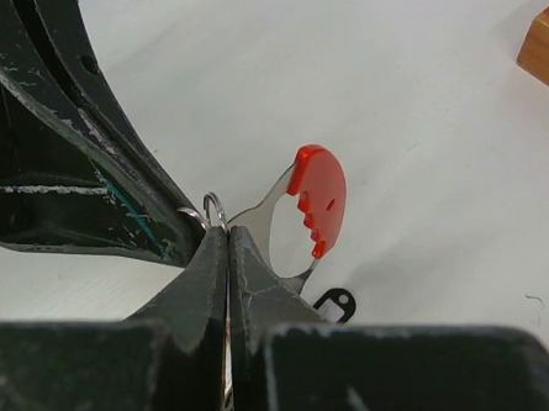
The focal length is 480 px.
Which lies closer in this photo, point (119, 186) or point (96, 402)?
point (96, 402)

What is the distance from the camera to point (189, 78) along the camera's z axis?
410 millimetres

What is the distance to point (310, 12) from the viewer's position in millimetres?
415

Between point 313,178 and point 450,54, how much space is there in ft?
0.780

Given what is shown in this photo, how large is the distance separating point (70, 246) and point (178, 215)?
44mm

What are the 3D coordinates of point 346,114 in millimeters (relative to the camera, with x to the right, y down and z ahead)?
(54, -70, 370)

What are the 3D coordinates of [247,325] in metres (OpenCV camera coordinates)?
(-0.004, 0.019, 0.076)

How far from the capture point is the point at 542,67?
34.3 cm

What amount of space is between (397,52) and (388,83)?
0.031 meters

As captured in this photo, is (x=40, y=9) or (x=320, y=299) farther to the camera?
(x=320, y=299)

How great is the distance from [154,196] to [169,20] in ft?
1.123

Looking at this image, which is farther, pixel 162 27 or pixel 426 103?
pixel 162 27

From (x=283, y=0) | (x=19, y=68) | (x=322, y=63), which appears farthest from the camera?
(x=283, y=0)

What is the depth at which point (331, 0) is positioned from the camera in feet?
1.367

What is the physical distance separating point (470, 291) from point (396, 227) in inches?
2.31

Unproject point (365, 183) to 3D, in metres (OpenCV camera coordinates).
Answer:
(0.064, -0.016, 0.346)

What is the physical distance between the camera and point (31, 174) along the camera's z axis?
0.167 m

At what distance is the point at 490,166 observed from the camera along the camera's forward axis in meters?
0.336

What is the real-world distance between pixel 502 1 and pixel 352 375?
430 mm

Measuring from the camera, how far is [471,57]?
37.1 centimetres

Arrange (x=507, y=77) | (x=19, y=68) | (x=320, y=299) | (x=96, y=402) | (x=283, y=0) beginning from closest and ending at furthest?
(x=96, y=402), (x=19, y=68), (x=320, y=299), (x=507, y=77), (x=283, y=0)

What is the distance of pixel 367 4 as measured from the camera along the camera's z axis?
40.9cm

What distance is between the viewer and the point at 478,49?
1.223 feet
